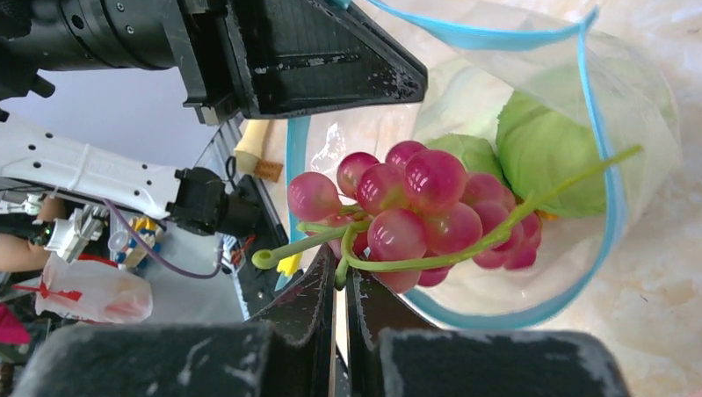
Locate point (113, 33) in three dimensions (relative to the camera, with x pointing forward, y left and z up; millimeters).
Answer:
(169, 107, 74)

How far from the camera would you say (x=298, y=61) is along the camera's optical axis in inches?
6.81

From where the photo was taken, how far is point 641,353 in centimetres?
25.8

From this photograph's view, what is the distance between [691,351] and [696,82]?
7.69 inches

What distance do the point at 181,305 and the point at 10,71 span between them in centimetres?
60.2

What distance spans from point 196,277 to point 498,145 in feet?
1.942

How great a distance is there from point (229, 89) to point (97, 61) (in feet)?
0.246

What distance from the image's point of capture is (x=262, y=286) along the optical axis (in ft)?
1.833

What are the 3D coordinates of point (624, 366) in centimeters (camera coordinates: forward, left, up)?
(26.2, -19.2, -11.8)

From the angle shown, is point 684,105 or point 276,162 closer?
point 684,105

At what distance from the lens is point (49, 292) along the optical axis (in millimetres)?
674

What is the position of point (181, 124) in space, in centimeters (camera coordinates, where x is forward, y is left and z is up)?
(80.2, 35.8, 15.7)

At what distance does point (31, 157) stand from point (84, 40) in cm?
32.3

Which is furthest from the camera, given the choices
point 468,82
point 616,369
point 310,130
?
point 310,130

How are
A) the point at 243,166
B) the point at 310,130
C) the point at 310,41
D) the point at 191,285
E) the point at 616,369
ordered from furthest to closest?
1. the point at 191,285
2. the point at 243,166
3. the point at 310,130
4. the point at 310,41
5. the point at 616,369

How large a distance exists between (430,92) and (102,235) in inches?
50.78

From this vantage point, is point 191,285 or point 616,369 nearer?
point 616,369

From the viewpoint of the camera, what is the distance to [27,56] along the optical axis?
7.64 inches

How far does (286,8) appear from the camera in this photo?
16.0 cm

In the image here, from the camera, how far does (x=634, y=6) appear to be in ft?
1.071

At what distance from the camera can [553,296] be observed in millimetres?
305

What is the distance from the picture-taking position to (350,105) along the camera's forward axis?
0.179 meters
